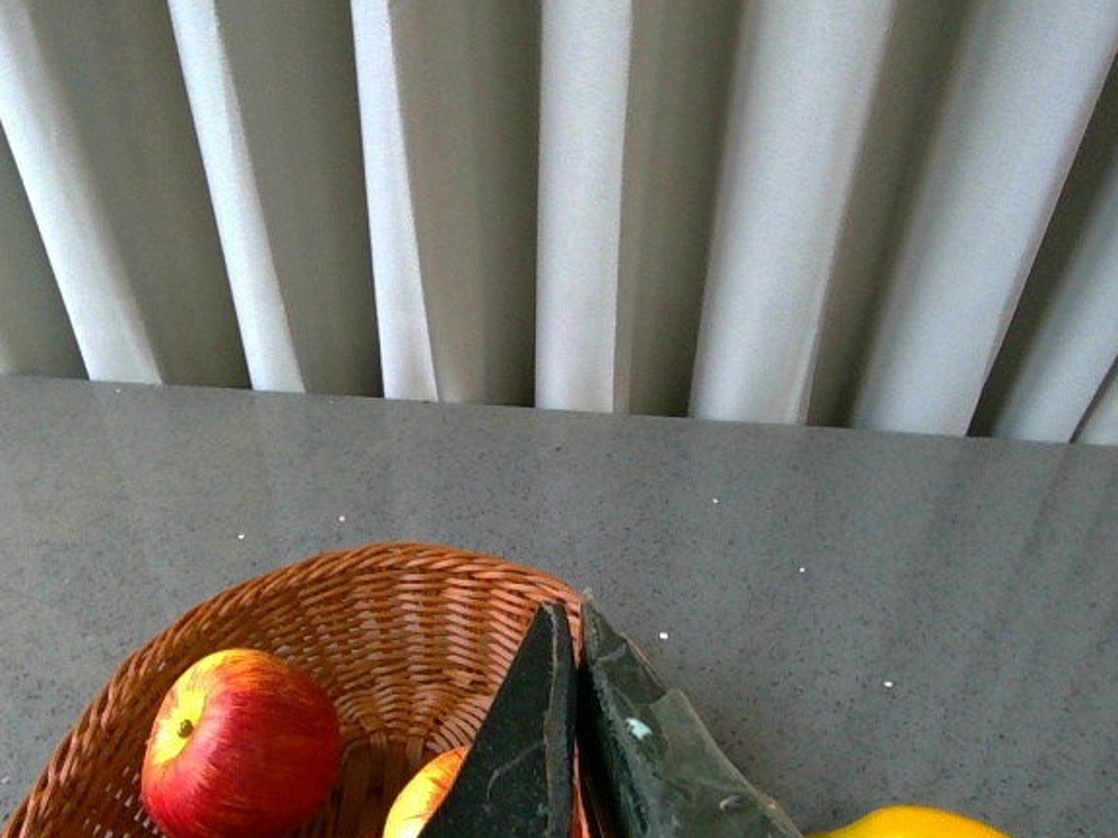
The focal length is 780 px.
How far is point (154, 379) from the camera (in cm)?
69.9
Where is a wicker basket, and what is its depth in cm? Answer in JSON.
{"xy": [408, 627], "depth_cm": 38.6}
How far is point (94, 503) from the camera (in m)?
0.551
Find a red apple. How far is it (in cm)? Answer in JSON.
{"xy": [245, 743], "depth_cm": 27.1}
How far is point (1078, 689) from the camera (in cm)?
39.7
